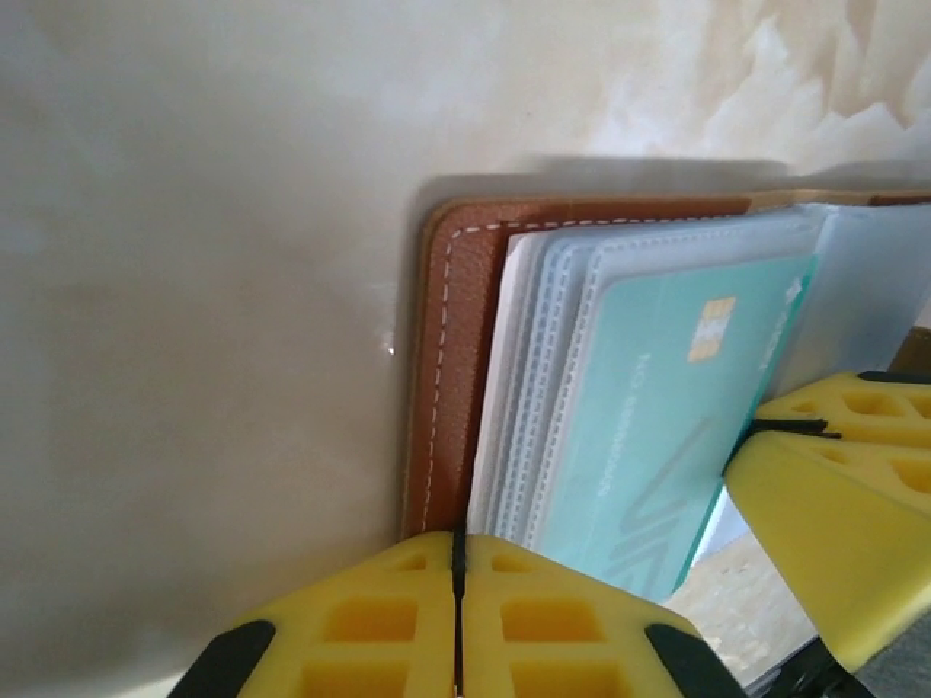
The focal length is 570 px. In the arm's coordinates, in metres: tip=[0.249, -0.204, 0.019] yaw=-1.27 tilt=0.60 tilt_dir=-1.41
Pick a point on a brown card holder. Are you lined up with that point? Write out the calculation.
Brown card holder: pixel (467, 231)
Going straight down, the gripper lands at: (438, 534)
Offset right in the picture ≈ 0.002 m
Offset up in the picture ≈ 0.055 m
Picture right, in the arm's axes = (cos(yaw), sin(yaw)) = (cos(-1.27), sin(-1.27)) = (0.296, -0.955)
Picture up, in the arm's axes = (-sin(yaw), cos(yaw)) = (0.955, 0.296)
Move = offset right * picture right + offset up * picture up = 0.002 * (0.296, -0.955) + 0.055 * (0.955, 0.296) = (0.053, 0.014) m
New position = tip + move = (0.249, -0.204) + (0.053, 0.014) = (0.302, -0.190) m
Distance to move = sqrt(0.053^2 + 0.014^2) = 0.055 m
Lined up (within 0.02 m)? 0.055 >= 0.02, so no
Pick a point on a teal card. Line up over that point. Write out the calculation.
Teal card: pixel (684, 348)
Going straight down, the gripper lands at: (438, 534)
Offset right in the picture ≈ 0.039 m
Offset up in the picture ≈ 0.031 m
Picture right, in the arm's axes = (cos(yaw), sin(yaw)) = (cos(-1.27), sin(-1.27)) = (0.296, -0.955)
Picture up, in the arm's axes = (-sin(yaw), cos(yaw)) = (0.955, 0.296)
Move = offset right * picture right + offset up * picture up = 0.039 * (0.296, -0.955) + 0.031 * (0.955, 0.296) = (0.041, -0.028) m
New position = tip + move = (0.249, -0.204) + (0.041, -0.028) = (0.290, -0.232) m
Distance to move = sqrt(0.041^2 + (-0.028)^2) = 0.050 m
Already lined up (within 0.02 m)? 0.050 >= 0.02, so no
